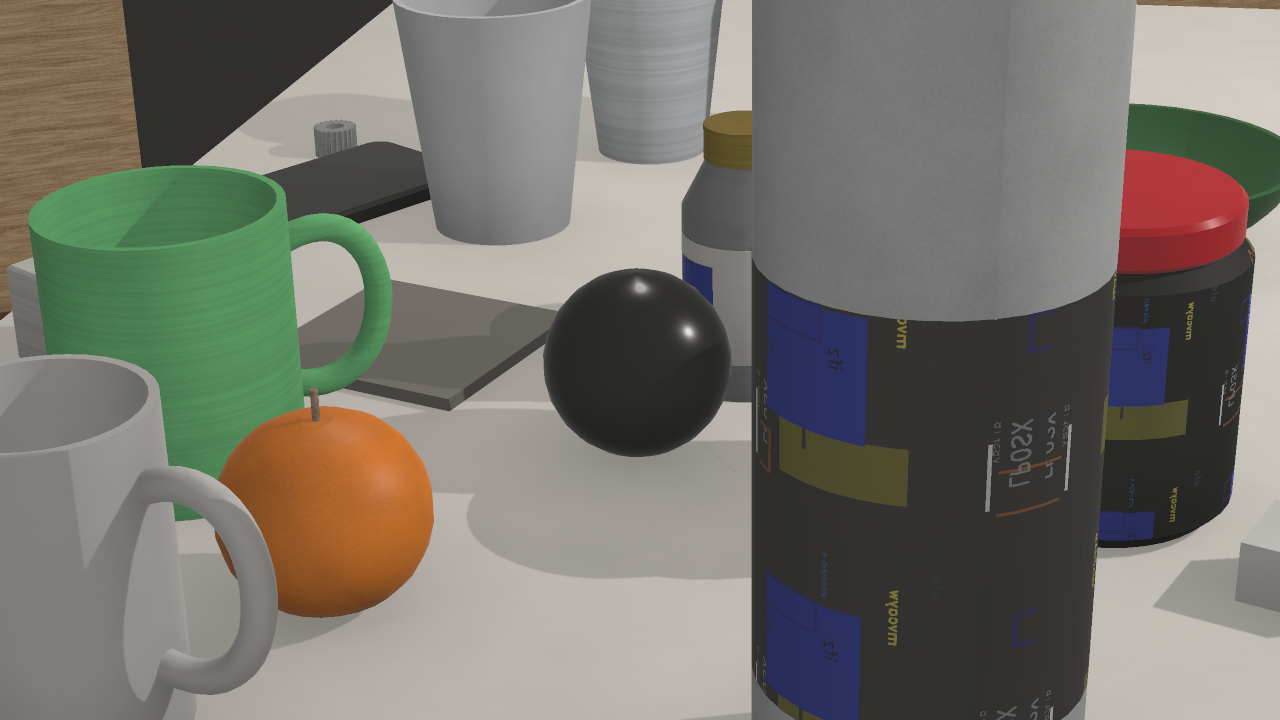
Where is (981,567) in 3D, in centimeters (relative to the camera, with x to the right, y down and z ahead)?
(8.1, 4.9, 51.8)

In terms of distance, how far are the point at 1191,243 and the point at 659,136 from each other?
438mm

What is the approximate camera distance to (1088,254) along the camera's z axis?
19.66 inches

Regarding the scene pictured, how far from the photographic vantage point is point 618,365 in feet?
2.439

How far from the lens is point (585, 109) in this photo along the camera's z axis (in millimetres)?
1167

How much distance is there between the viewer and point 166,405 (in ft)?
2.385

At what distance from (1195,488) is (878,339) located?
0.248 m

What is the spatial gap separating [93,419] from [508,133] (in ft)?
1.183

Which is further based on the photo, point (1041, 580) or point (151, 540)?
point (151, 540)

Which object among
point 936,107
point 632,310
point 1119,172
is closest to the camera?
point 936,107

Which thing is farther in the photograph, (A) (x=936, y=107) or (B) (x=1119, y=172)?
(B) (x=1119, y=172)

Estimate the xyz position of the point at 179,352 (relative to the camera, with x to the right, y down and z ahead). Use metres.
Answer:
(-0.151, -0.002, 0.721)

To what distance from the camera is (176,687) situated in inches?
23.92

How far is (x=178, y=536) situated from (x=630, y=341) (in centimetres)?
16.5

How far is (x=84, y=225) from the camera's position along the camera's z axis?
0.772 metres

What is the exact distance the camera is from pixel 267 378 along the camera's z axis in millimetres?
744

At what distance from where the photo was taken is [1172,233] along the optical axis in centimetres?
66.9
